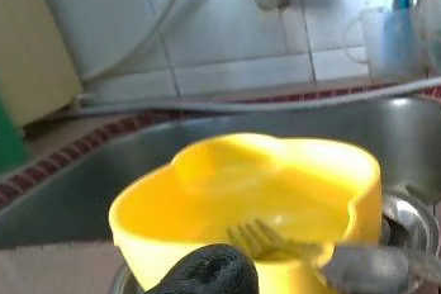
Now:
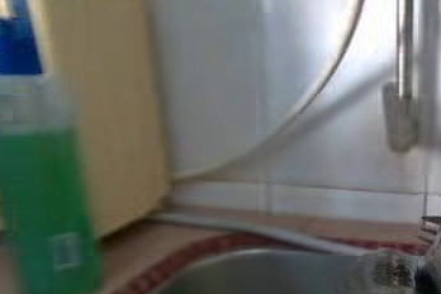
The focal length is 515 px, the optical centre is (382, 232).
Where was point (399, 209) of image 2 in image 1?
[290, 70]
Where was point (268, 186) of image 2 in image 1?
[170, 71]
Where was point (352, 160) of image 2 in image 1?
[238, 31]
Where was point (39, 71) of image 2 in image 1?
out of view
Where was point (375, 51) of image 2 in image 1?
out of view
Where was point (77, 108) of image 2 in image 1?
out of view
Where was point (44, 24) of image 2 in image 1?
out of view
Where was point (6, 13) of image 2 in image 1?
out of view
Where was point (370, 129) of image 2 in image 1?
out of view
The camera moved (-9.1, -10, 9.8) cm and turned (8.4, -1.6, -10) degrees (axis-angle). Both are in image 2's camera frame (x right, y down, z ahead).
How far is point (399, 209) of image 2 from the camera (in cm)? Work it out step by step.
Match in image 1: (290, 70)
Lens distortion: small
With the camera's turn undone = (290, 70) rotated by (-8.4, 1.6, 10) degrees = (330, 138)
Disparity in y = 138 - 209 = -71 px
Pixels from centre = 138 - 232 = -94 px
Depth = (focal length * move down - pixels from centre * move ahead) / disparity = (515 * (-10) - (-94) * 9.8) / (-71) = (-5150 - (-921.2)) / (-71) = -4228.8 / (-71) = 59.6 cm
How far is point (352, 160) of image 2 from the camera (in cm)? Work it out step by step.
Match in image 1: (238, 31)
Lens distortion: small
With the camera's turn undone = (238, 31) rotated by (-8.4, 1.6, 10) degrees = (288, 95)
Disparity in y = 95 - 160 = -65 px
Pixels from centre = 95 - 232 = -137 px
Depth = (focal length * move down - pixels from centre * move ahead) / disparity = (515 * (-10) - (-137) * 9.8) / (-65) = (-5150 - (-1342.6)) / (-65) = -3807.4 / (-65) = 58.6 cm
